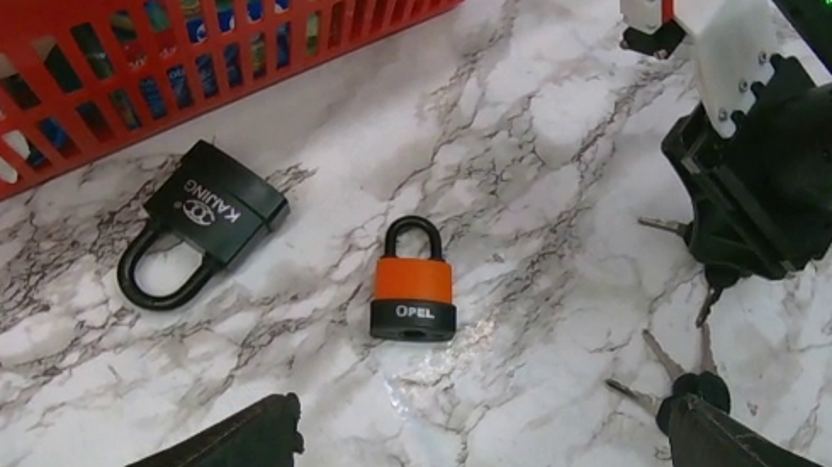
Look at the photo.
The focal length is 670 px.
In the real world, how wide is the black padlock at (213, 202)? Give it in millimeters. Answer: 54
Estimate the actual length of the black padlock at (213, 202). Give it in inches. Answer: 3.4
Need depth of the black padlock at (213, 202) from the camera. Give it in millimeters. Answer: 337
